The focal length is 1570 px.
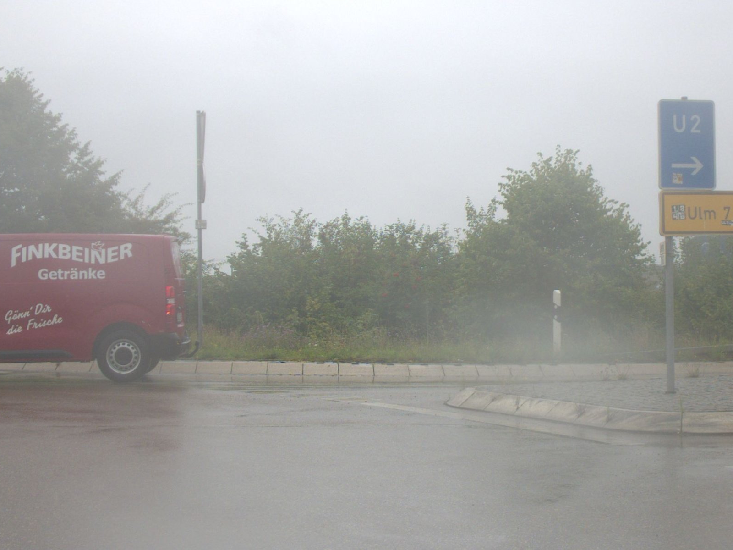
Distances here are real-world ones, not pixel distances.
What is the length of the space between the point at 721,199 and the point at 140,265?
7810mm

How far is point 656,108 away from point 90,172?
17.9m

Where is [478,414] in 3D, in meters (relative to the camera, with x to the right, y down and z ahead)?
(1.13, 1.40, 15.86)

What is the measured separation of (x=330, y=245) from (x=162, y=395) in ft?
69.7

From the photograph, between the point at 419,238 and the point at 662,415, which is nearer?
the point at 662,415

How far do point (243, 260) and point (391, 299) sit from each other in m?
4.76

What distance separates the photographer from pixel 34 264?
20.0 metres

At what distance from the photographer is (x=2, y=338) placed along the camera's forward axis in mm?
19904

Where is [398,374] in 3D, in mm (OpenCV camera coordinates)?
(464, 1413, 22548)

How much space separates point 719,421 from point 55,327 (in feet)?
31.1

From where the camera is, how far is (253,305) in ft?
102

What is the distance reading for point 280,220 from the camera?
38.2 metres

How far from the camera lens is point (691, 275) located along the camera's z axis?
39.8m

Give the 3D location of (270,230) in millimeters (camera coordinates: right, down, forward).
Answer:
(-2314, -1073, 38035)

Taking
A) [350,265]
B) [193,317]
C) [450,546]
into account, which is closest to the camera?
[450,546]

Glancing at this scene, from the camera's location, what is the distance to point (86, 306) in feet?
65.6

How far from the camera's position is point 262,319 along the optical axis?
100 ft

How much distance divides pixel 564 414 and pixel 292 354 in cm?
882

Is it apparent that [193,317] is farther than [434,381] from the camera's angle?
No

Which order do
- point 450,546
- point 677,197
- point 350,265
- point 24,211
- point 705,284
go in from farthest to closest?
point 350,265 > point 705,284 > point 24,211 > point 677,197 > point 450,546

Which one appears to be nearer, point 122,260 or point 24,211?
point 122,260

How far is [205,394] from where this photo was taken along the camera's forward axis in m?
18.0

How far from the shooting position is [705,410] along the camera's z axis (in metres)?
14.2
